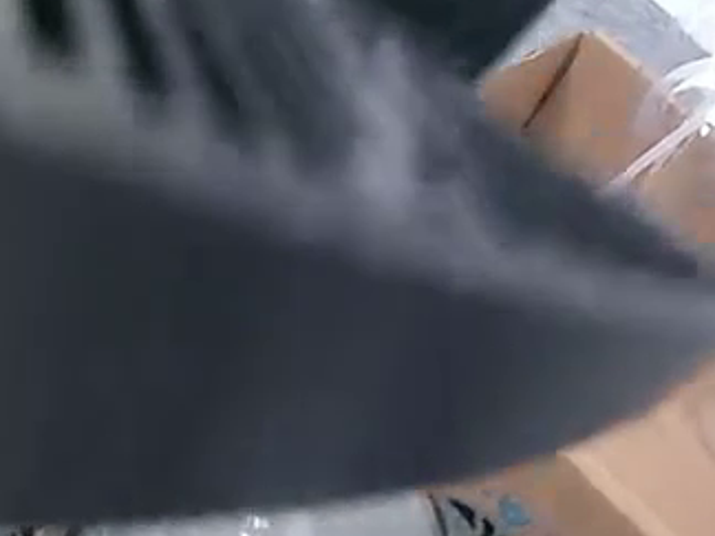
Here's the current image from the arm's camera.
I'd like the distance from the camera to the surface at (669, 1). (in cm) 57.9
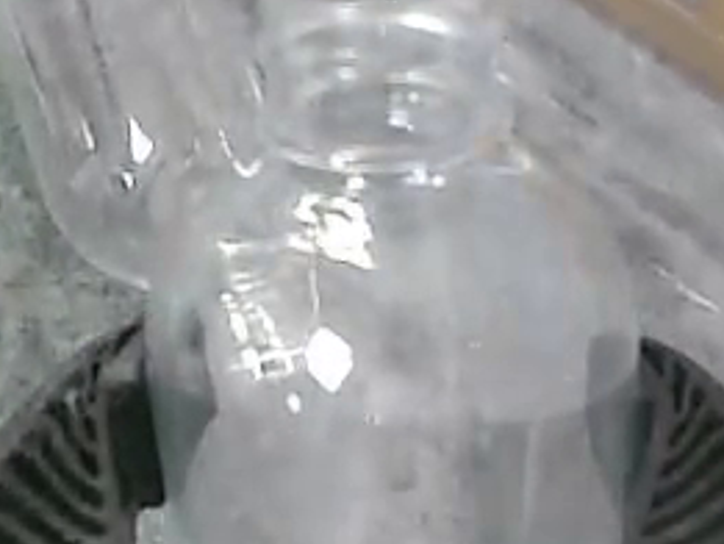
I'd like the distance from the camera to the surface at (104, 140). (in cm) 20.0
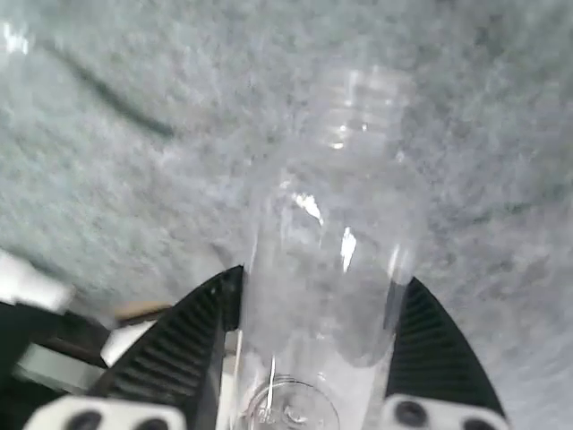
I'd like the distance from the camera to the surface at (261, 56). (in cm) 12.6
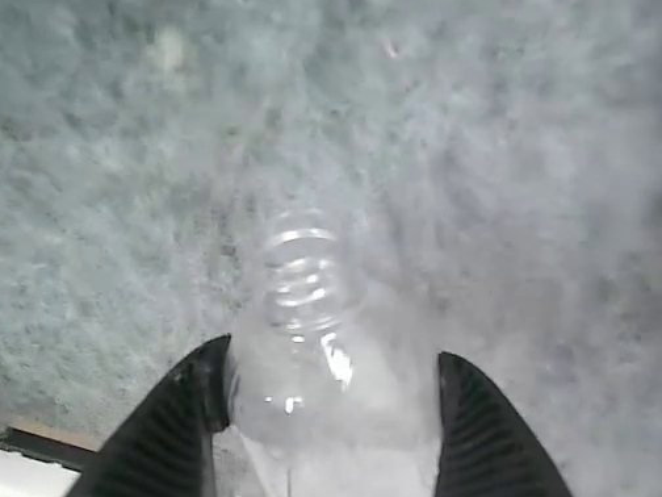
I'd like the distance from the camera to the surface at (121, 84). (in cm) 14.1
